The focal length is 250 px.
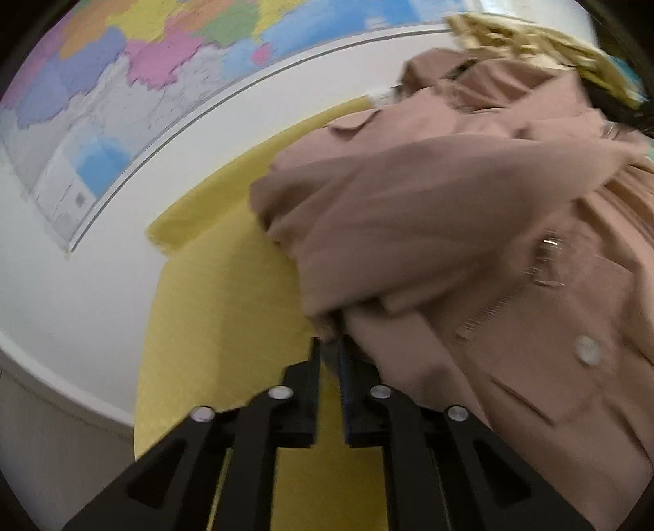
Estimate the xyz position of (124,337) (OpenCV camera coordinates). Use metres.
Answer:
(-0.515, 0.155, 0.484)

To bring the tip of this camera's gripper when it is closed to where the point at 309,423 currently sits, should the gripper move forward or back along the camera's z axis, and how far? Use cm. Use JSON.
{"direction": "back", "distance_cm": 6.2}

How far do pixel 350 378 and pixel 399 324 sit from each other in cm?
3.2

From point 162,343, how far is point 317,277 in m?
0.217

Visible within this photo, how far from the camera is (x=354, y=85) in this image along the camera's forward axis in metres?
0.307

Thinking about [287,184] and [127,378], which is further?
[127,378]

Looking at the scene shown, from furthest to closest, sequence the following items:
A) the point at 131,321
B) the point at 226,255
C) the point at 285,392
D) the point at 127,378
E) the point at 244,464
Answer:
the point at 127,378 > the point at 131,321 > the point at 226,255 > the point at 285,392 > the point at 244,464

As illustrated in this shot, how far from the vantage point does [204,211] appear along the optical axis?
0.362 m

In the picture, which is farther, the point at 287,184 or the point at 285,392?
the point at 287,184

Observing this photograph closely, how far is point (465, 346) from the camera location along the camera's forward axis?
110 mm

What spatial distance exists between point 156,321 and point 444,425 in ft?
1.050

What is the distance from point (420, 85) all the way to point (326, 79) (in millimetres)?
141

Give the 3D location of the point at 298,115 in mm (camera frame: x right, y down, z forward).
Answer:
(-41, -241, 321)

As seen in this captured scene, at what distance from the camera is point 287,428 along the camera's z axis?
2.59 inches

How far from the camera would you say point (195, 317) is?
231 millimetres

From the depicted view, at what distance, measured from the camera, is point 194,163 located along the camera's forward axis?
1.042 feet

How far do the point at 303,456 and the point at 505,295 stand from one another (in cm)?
14.1

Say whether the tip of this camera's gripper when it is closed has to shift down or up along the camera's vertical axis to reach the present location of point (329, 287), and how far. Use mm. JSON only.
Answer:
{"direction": "up", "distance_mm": 30}

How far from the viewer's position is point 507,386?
8.7 centimetres

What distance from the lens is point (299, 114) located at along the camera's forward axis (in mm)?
319

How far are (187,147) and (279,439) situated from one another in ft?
1.266

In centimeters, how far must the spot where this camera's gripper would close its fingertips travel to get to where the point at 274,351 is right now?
5.2

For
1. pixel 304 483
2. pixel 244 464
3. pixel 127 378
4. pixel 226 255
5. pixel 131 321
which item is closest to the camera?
pixel 244 464

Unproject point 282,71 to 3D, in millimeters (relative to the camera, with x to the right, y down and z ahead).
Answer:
(-61, -293, 267)

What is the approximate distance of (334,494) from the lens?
9.3 cm

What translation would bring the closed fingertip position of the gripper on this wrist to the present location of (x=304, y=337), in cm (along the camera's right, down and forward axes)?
(-1.4, 0.5, 3.4)

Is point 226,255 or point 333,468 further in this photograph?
point 226,255
